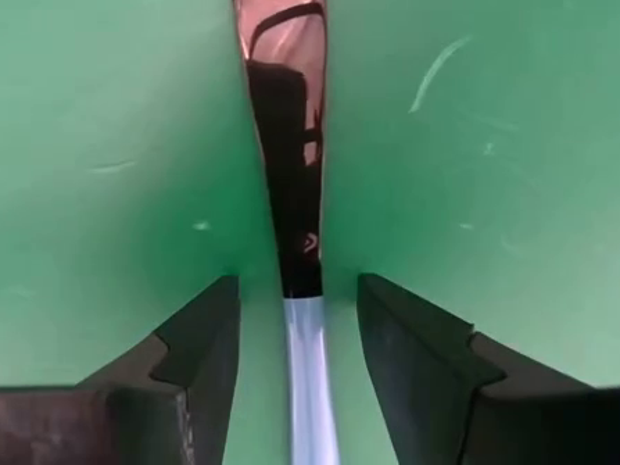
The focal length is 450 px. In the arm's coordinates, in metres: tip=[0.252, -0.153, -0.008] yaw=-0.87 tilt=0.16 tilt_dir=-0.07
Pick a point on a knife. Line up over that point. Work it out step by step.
Knife: at (285, 146)
Spot straight below the gripper: (297, 298)
Gap right in the image ≈ -0.004 m
Gap up in the image ≈ 0.037 m
Image right, in the arm's axes = (cos(yaw), sin(yaw)) = (cos(-0.87), sin(-0.87)) = (0.645, -0.764)
Image up, in the arm's axes = (-sin(yaw), cos(yaw)) = (0.764, 0.645)
Move = gap right × image right + gap up × image up = -0.004 × (0.645, -0.764) + 0.037 × (0.764, 0.645) = (0.026, 0.027) m
Goal = tip + move = (0.252, -0.153) + (0.026, 0.027) = (0.278, -0.126) m
Distance to move = √(0.026² + 0.027²) = 0.037 m
Lined up already (within 0.02 m)? 0.037 ≥ 0.02, so no
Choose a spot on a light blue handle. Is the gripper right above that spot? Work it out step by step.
Light blue handle: at (304, 381)
Spot straight below the gripper: (297, 298)
Gap right in the image ≈ 0.002 m
Gap up in the image ≈ -0.020 m
Image right, in the arm's axes = (cos(yaw), sin(yaw)) = (cos(-0.87), sin(-0.87)) = (0.645, -0.764)
Image up, in the arm's axes = (-sin(yaw), cos(yaw)) = (0.764, 0.645)
Move = gap right × image right + gap up × image up = 0.002 × (0.645, -0.764) + (-0.020) × (0.764, 0.645) = (-0.014, -0.014) m
Goal = tip + move = (0.252, -0.153) + (-0.014, -0.014) = (0.238, -0.167) m
Distance to move = √((-0.014)² + (-0.014)²) = 0.01980 m
Lined up (within 0.02 m)? 0.01980 < 0.02, so yes
